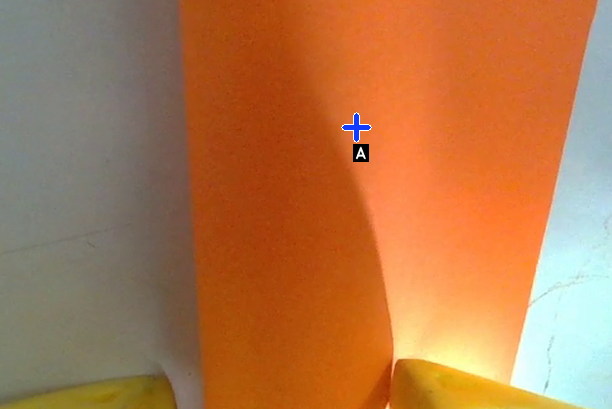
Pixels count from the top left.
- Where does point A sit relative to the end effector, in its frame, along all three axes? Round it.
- 0.02 metres to the right, 0.05 metres up, 0.01 metres forward
